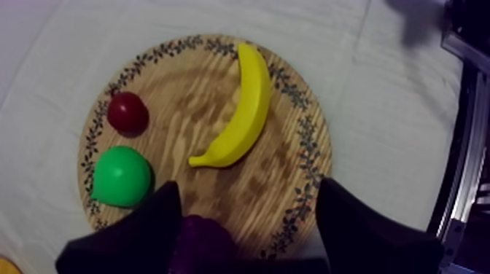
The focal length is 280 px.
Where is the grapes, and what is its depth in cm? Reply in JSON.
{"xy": [200, 244], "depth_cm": 25.8}
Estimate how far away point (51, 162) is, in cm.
36.6
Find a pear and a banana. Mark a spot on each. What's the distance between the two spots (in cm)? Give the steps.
Pear: pixel (120, 175), depth ≈ 28.5 cm
Banana: pixel (254, 102), depth ≈ 31.0 cm
Gap in the image plane ≈ 16.6 cm
Depth gap = 31.0 - 28.5 = 2.5 cm
Total distance = √(gap in the image plane² + depth gap²) = √(16.6² + 2.5²) = 16.8 cm
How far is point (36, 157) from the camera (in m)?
0.372
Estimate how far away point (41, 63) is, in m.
0.421
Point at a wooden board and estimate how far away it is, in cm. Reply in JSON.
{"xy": [292, 91], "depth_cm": 34.2}
